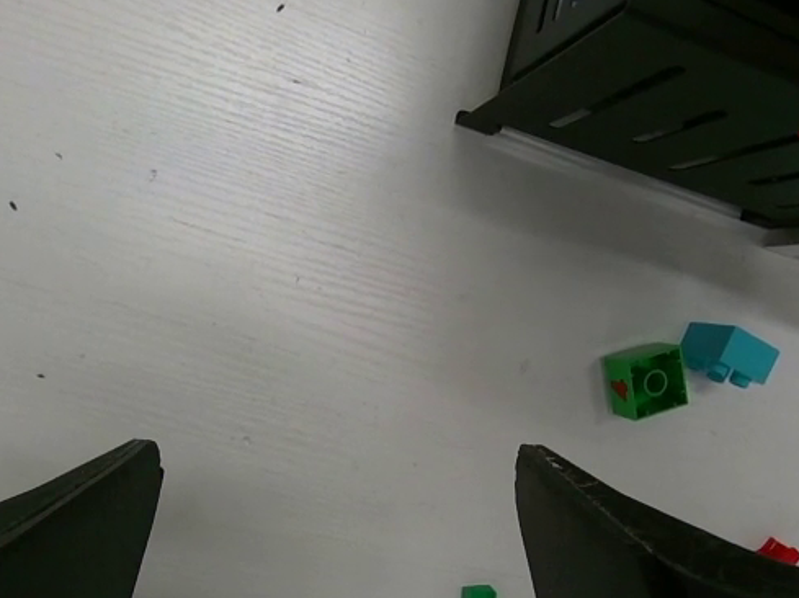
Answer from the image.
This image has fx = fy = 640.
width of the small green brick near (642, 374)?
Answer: Width-wise, the small green brick near (642, 374) comes in at 0.038 m.
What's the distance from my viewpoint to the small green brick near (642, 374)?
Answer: The camera depth at the small green brick near (642, 374) is 0.321 m.
